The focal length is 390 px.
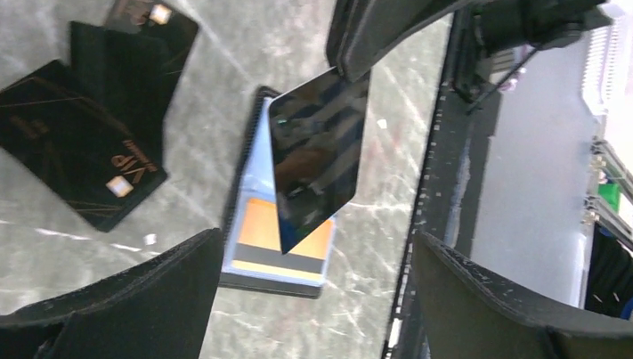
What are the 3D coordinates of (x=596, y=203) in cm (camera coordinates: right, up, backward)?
(57.2, -4.9, -75.5)

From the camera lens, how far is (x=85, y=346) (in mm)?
67

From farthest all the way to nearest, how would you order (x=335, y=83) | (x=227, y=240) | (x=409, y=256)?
(x=409, y=256) → (x=227, y=240) → (x=335, y=83)

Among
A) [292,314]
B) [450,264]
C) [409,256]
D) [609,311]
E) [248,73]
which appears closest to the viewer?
[450,264]

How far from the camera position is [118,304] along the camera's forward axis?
79 mm

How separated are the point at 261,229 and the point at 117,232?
0.098 metres

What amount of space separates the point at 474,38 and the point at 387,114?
0.179 metres

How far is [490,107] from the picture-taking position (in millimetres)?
519

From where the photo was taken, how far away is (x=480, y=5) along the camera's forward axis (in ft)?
1.569

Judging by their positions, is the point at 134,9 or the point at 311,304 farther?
the point at 311,304

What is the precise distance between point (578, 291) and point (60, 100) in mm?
876

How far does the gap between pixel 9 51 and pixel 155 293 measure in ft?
0.678

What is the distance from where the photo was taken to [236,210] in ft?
0.948

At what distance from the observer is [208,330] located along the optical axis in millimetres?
283

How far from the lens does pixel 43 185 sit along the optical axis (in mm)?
227

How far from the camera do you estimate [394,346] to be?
0.403 metres

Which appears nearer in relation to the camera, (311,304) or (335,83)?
(335,83)

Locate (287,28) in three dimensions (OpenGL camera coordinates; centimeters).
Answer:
(-2.4, 12.7, -32.8)

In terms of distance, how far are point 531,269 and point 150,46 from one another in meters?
0.614

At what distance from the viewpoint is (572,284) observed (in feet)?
2.330

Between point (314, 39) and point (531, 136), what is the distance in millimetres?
433

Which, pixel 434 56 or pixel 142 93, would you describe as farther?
pixel 434 56

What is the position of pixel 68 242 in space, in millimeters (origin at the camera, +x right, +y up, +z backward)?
(-148, -38, -233)
